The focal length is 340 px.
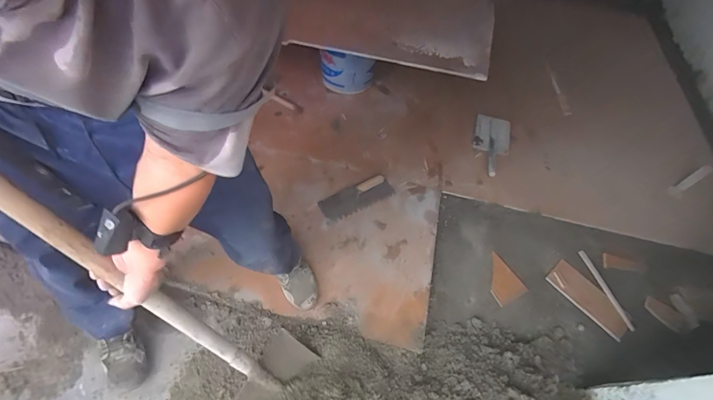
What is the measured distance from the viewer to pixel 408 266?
108.6 cm

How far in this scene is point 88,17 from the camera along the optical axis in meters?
0.181

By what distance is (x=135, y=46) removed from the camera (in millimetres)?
203

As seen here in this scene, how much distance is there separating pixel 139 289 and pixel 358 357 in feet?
1.929

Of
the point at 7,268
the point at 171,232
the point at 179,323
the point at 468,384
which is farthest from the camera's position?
the point at 7,268

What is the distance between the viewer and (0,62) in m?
0.194

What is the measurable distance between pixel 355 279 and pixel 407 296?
16.8 cm

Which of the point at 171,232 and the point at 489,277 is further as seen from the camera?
the point at 489,277

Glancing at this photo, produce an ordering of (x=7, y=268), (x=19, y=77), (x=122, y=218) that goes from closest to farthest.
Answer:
(x=19, y=77) → (x=122, y=218) → (x=7, y=268)

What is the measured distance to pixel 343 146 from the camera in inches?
53.69

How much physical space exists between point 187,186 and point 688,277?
142.3 cm

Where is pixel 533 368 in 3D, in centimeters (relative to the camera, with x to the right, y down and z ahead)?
(47.9, 45.9, 91.6)

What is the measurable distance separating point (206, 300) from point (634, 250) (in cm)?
138.4

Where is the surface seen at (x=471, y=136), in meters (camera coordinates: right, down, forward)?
(0.459, -0.256, 1.347)

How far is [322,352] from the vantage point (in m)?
0.914

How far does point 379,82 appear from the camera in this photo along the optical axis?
1.536 metres

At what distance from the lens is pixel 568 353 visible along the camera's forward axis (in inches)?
39.38

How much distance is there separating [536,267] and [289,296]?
81.4 centimetres

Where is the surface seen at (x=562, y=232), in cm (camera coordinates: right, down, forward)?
(71.0, 11.1, 116.5)

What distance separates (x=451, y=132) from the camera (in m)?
1.403

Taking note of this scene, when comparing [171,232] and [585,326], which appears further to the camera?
[585,326]

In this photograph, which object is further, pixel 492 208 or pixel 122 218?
pixel 492 208

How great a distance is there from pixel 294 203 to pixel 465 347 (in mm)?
710
